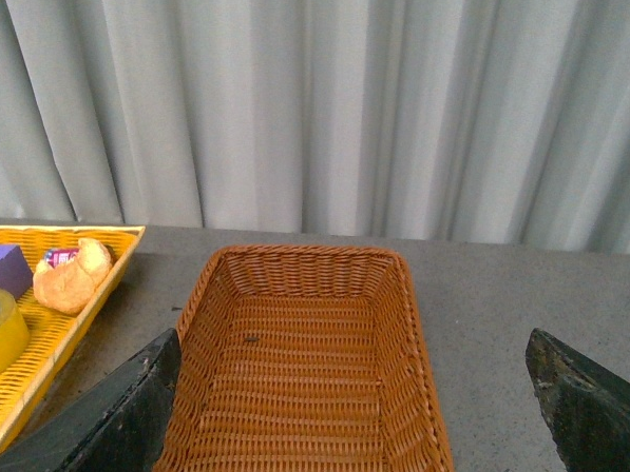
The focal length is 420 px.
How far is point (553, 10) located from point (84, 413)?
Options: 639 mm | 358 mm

639 mm

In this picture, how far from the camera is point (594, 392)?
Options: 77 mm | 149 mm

77 mm

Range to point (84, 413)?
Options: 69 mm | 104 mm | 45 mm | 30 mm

69 mm

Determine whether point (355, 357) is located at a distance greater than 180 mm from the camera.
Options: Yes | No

Yes

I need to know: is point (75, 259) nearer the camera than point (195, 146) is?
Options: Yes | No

Yes

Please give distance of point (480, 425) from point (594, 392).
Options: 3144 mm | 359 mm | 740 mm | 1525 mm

359 mm

